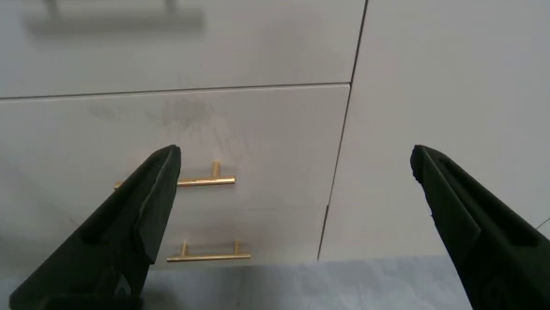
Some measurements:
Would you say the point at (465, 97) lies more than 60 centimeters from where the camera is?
nope
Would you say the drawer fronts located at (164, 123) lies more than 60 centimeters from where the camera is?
nope
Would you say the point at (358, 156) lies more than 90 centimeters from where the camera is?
nope
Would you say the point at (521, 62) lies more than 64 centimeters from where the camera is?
nope
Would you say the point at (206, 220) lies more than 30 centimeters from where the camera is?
yep
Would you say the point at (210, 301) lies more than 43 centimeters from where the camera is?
yep
